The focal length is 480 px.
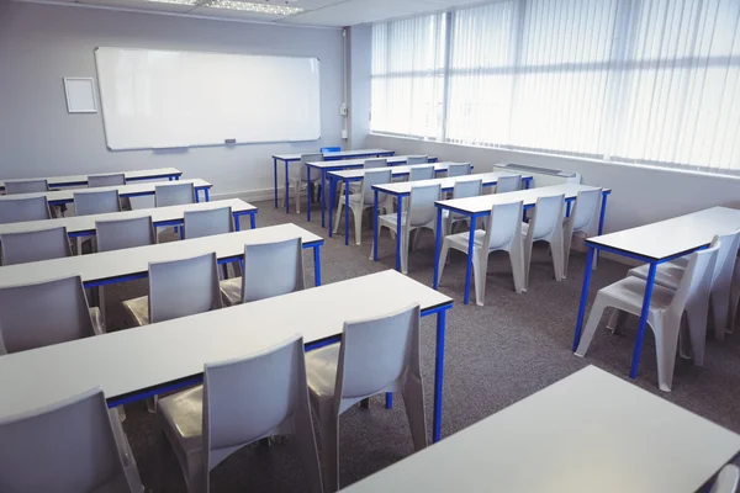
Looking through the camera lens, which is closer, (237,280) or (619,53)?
(237,280)

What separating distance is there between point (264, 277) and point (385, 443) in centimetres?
117

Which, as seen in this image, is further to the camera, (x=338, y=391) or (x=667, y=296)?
(x=667, y=296)

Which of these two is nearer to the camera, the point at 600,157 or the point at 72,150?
the point at 600,157

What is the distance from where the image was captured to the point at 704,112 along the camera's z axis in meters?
4.45

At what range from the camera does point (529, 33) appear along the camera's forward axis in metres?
5.90

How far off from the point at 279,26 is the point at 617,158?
5.70 metres

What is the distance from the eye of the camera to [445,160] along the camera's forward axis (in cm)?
736

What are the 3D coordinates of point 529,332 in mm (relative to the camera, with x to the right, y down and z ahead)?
(1197, 643, 3621)

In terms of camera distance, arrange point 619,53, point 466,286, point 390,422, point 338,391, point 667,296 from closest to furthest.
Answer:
point 338,391 → point 390,422 → point 667,296 → point 466,286 → point 619,53

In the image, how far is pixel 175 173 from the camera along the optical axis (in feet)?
20.4

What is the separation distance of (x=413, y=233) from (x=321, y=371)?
3.99 m

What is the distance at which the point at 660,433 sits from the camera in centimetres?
131

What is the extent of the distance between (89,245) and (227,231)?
62.4 inches

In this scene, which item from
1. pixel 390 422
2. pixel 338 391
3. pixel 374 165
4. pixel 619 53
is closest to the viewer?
pixel 338 391

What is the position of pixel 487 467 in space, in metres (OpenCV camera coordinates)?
(0.29, 0.54, 1.18)

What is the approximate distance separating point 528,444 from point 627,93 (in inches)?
192

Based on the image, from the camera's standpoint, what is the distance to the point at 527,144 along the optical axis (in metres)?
6.17

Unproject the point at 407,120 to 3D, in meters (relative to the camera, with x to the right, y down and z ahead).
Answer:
(0.64, -2.15, 8.22)

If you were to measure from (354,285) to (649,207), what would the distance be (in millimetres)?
3850

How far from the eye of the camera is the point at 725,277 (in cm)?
330

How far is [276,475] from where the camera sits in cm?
222

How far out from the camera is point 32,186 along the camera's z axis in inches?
207
